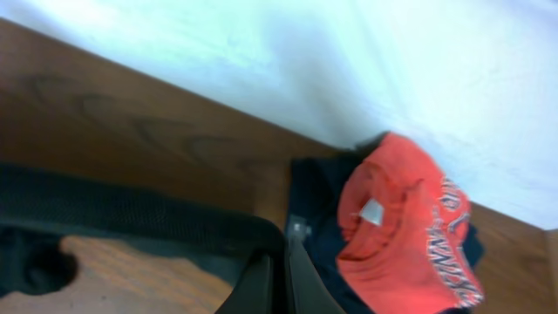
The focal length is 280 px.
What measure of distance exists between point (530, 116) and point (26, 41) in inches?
32.84

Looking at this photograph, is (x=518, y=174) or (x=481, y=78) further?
(x=518, y=174)

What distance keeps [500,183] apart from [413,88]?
0.995ft

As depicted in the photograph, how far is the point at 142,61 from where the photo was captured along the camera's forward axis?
1.682ft

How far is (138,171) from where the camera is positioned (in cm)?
47.1

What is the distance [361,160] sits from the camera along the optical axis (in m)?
0.53

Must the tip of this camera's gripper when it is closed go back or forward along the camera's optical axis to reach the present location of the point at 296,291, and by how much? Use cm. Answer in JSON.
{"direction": "back", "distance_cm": 3.2}

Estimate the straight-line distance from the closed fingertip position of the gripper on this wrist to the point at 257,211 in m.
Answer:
0.40

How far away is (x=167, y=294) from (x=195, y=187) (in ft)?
0.55

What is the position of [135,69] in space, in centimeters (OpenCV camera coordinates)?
(-27.2, -16.7, 54.4)

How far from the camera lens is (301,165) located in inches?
19.29

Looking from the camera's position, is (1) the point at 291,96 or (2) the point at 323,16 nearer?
(2) the point at 323,16

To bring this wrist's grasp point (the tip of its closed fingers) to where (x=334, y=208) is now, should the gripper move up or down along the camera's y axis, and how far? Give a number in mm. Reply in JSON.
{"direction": "down", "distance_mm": 50}

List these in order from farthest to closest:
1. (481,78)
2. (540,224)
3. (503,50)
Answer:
1. (540,224)
2. (481,78)
3. (503,50)

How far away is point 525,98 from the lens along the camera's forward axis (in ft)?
1.19

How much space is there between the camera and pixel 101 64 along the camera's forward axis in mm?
534

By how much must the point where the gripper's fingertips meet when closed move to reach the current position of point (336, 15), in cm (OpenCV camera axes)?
(7.2, -20.3, 24.3)

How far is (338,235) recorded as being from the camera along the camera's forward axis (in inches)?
16.72

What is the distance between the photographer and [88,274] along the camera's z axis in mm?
396

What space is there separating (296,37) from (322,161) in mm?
201

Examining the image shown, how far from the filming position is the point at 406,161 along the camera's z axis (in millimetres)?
441

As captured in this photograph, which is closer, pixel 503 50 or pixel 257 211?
pixel 503 50

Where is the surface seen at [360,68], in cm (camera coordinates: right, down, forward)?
(11.7, -12.1, 39.3)

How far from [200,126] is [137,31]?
185 mm

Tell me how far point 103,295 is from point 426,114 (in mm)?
539

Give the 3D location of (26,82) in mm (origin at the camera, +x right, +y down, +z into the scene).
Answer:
(-433, -127, 486)

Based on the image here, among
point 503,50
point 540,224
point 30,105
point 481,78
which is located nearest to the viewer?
point 503,50
